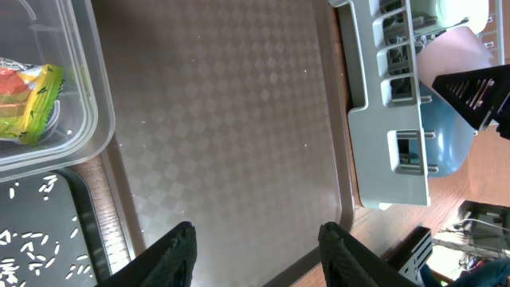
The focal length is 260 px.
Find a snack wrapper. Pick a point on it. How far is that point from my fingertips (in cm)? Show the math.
Where the fingertips would meet: pixel (254, 235), depth ~ 9.5 cm
Snack wrapper: pixel (30, 82), depth ~ 16.5 cm
Ahead = object depth - fingertip depth = 16.5 - 9.5 = 7.0 cm
Right of the fingertips ~ -14.5 cm
Down from the fingertips ~ -7.4 cm
Straight-line distance = sqrt(ahead**2 + right**2 + down**2) = sqrt(7.0**2 + (-14.5)**2 + (-7.4)**2) = 17.7 cm
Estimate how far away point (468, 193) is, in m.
0.79
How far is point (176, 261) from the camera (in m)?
0.07
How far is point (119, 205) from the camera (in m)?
0.21
